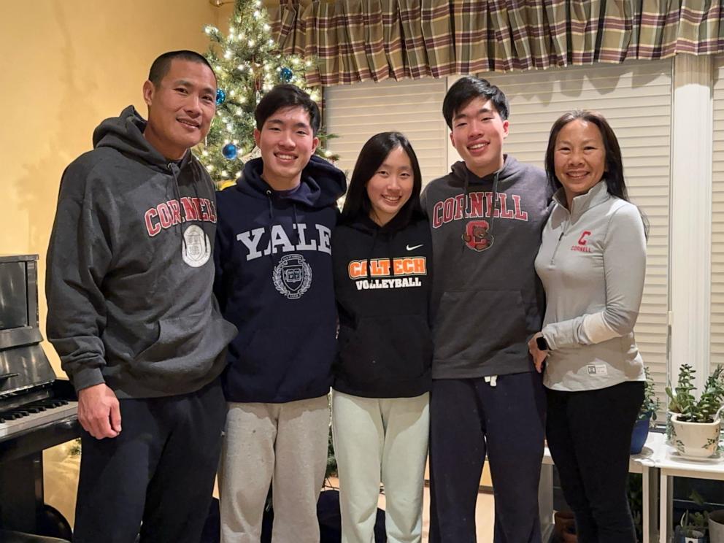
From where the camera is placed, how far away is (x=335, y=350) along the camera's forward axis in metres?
1.93

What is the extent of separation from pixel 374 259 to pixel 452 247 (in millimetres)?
233

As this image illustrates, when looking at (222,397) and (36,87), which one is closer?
(222,397)

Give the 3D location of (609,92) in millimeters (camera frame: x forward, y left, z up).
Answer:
(3340, -1241, 897)

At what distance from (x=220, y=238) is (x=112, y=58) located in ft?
6.05

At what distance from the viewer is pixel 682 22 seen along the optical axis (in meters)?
3.01

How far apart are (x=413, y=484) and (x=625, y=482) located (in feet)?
2.00

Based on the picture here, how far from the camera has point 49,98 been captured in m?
2.87

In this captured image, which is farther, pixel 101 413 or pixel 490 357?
pixel 490 357

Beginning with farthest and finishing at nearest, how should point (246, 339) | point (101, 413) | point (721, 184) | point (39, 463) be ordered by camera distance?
point (721, 184), point (39, 463), point (246, 339), point (101, 413)

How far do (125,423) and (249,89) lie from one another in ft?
6.20

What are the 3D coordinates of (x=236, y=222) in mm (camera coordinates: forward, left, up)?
(1906, 358, 139)

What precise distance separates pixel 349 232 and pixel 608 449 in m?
0.96

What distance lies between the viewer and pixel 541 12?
3.20 metres

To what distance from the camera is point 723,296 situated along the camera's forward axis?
3184 millimetres

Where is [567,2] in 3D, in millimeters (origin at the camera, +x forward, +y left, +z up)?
(3178, -979, 1282)

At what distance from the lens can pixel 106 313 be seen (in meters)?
1.64

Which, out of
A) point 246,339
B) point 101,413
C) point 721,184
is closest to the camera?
point 101,413

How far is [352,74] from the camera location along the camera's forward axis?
364cm

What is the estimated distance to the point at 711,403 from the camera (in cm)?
254

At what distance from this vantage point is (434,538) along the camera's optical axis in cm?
198

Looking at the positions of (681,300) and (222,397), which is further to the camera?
(681,300)

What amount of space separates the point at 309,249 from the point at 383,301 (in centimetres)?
26
